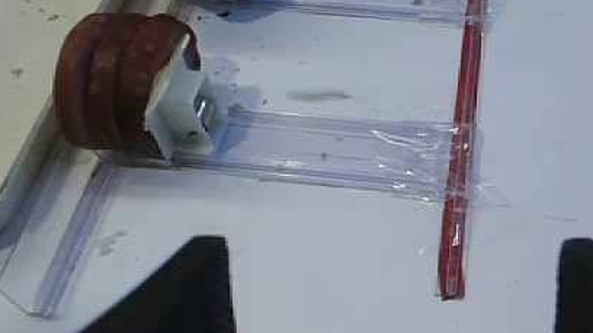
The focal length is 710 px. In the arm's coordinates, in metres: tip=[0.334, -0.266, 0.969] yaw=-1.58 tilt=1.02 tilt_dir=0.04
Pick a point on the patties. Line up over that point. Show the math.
Patties: pixel (108, 80)
Where the gripper would land: below the image
Gap right in the image: about -0.129 m
Gap up in the image: about 0.140 m
Image right, in the arm's axes = (cos(yaw), sin(yaw)) = (cos(-1.58), sin(-1.58)) = (-0.009, -1.000)
Image up, in the arm's axes = (-sin(yaw), cos(yaw)) = (1.000, -0.009)
Move = gap right * image right + gap up * image up = -0.129 * (-0.009, -1.000) + 0.140 * (1.000, -0.009) = (0.141, 0.128) m
New position = tip + move = (0.334, -0.266) + (0.141, 0.128) = (0.475, -0.138) m
Distance to move = sqrt(0.141^2 + 0.128^2) = 0.190 m
Already lined up (within 0.02 m)? 0.190 >= 0.02, so no
